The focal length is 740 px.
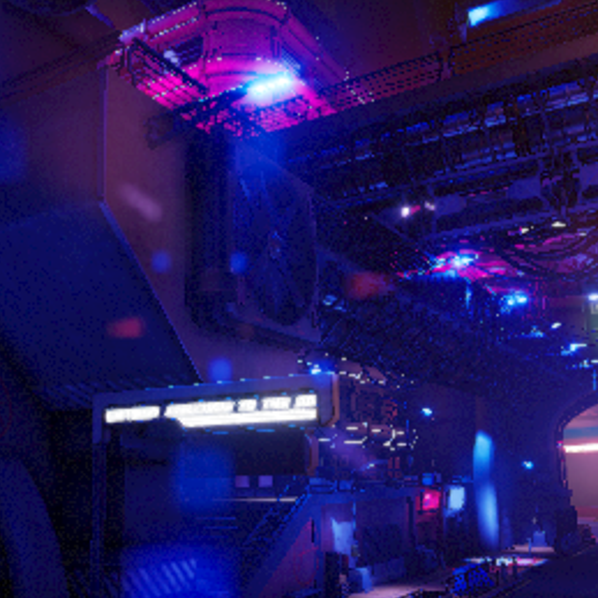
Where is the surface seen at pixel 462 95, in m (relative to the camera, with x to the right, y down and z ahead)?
(5.61, -7.14, 26.77)

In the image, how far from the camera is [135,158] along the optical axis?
14.3 m

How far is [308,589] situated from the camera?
31.5 m

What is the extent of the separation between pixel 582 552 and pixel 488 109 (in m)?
38.5

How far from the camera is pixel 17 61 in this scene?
1862 cm

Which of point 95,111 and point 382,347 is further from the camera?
point 382,347

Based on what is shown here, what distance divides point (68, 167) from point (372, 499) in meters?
30.7

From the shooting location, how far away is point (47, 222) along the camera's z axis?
559 inches

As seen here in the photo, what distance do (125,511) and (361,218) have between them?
989 centimetres

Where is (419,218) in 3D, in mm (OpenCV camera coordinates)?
(4437, -3086, 28891)

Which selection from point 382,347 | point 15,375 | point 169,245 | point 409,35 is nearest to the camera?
point 169,245

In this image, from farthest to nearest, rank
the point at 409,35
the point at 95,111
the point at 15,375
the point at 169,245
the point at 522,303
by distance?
the point at 409,35 > the point at 522,303 > the point at 15,375 > the point at 169,245 > the point at 95,111

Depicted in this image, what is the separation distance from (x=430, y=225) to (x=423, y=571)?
2198cm

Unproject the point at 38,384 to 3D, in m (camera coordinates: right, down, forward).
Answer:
(-6.36, 2.06, 17.30)

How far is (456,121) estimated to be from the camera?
90.3 ft

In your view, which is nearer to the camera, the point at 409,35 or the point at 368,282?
the point at 368,282

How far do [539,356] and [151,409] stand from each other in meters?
38.0

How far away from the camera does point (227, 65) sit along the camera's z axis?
4800cm

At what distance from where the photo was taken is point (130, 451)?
17.0 metres

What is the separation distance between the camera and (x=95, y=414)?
1450 cm

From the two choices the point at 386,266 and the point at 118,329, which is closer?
the point at 118,329

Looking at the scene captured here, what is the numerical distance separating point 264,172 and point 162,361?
5.27 meters

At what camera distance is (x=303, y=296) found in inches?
724
